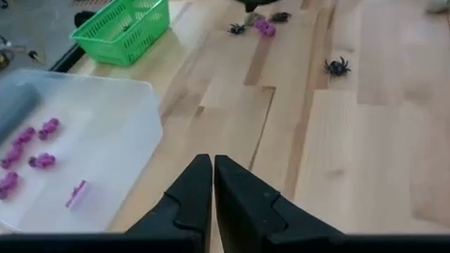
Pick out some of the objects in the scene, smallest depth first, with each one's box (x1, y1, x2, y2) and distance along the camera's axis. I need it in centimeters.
- black toy spider: [323, 57, 351, 76]; 37.1 cm
- purple toy: [28, 153, 56, 169]; 38.1 cm
- purple toy: [6, 146, 23, 162]; 40.8 cm
- purple toy: [38, 118, 60, 140]; 42.7 cm
- black toy spider: [270, 12, 291, 23]; 48.0 cm
- black toy spider: [229, 24, 245, 35]; 49.1 cm

